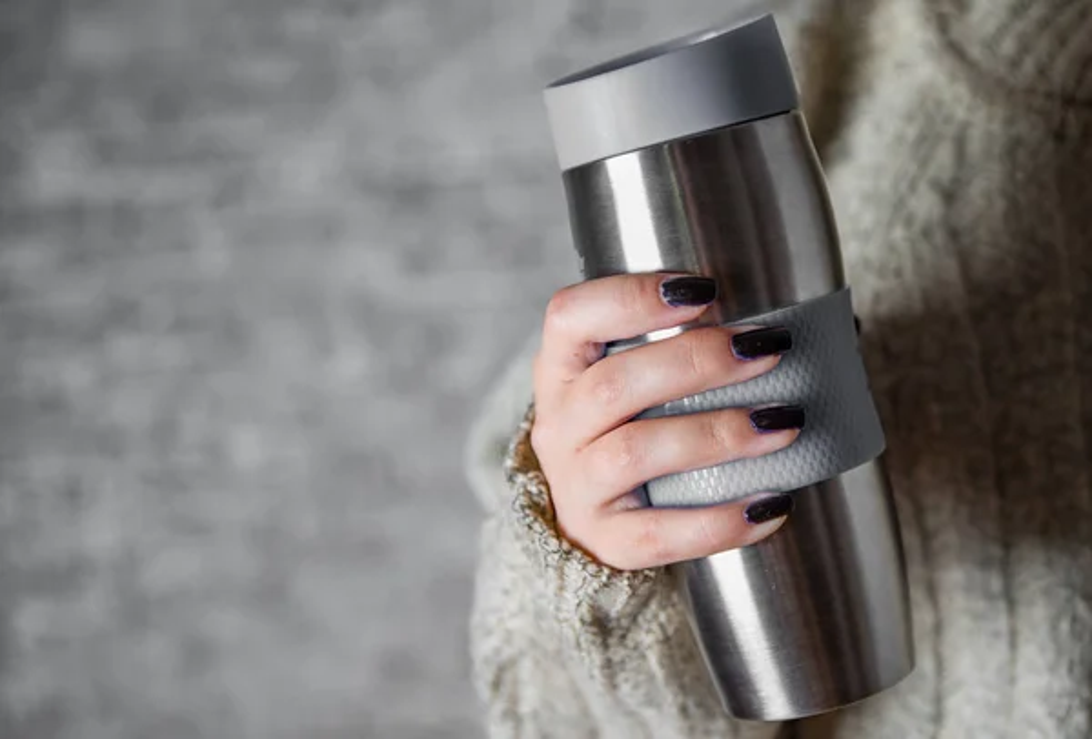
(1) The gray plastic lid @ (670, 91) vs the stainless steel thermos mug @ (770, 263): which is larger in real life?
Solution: stainless steel thermos mug
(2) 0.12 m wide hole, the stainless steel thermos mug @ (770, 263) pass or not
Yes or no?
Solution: yes
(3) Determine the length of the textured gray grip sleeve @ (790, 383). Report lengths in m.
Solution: 0.076
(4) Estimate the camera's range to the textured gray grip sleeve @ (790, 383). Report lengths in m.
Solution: 0.531
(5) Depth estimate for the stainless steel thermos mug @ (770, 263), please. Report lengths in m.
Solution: 0.527
